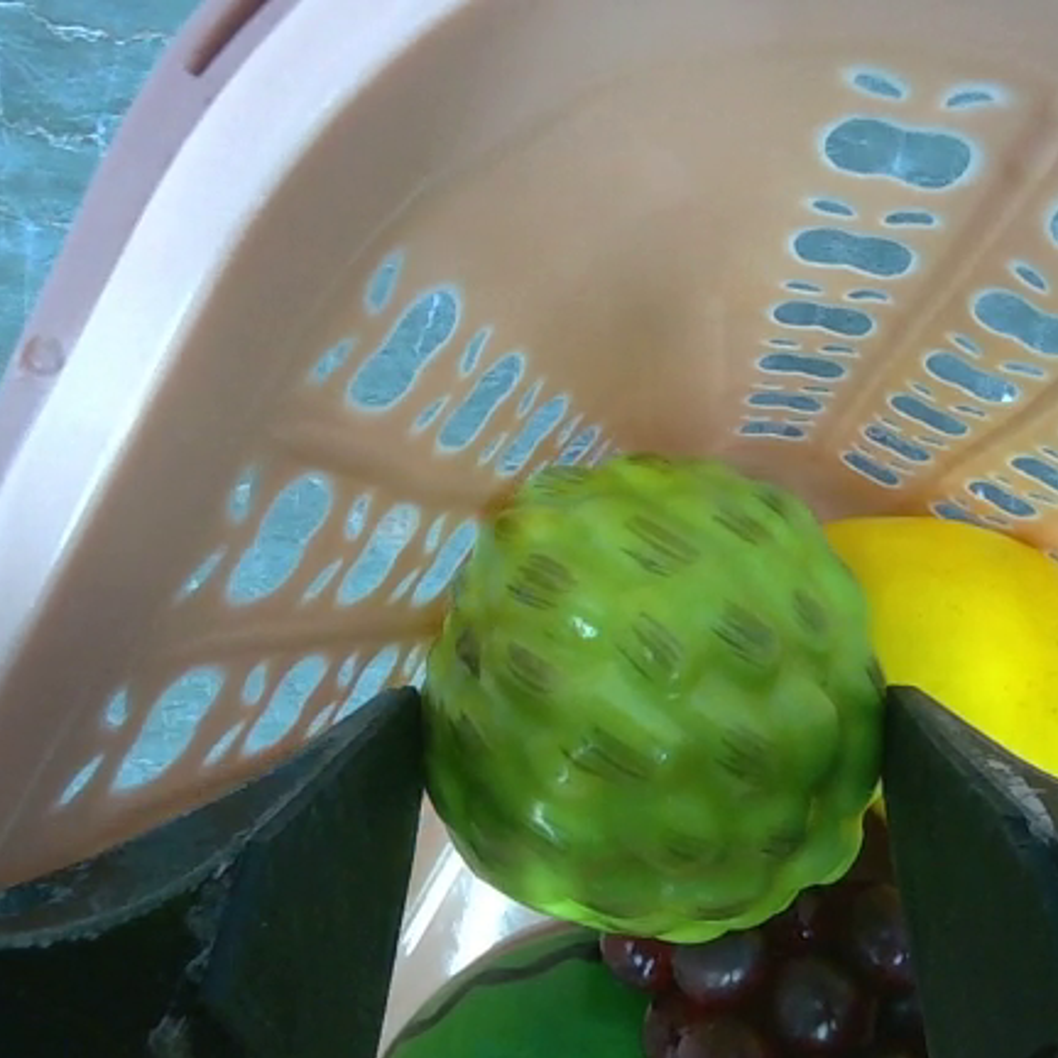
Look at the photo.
(1) Is the bumpy green ball more than 8.1 centimetres in width?
Solution: nope
(2) What's the depth to the bumpy green ball? Round it.
Solution: approximately 12 centimetres
